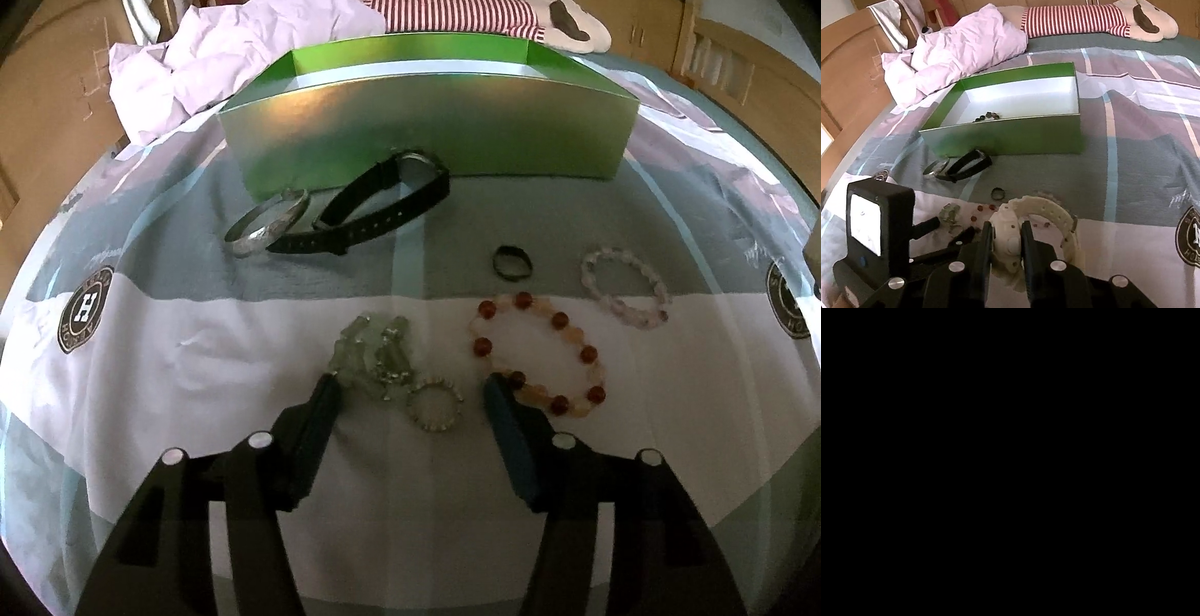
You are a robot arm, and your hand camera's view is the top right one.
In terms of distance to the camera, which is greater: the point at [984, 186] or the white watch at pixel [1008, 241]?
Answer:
The point at [984, 186]
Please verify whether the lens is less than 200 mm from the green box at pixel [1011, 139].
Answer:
No
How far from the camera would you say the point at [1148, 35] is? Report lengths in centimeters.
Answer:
~62.3 cm
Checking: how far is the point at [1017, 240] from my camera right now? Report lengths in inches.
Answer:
~3.9 in
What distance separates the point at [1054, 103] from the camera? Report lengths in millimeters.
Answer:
~417 mm
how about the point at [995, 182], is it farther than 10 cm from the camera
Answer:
Yes
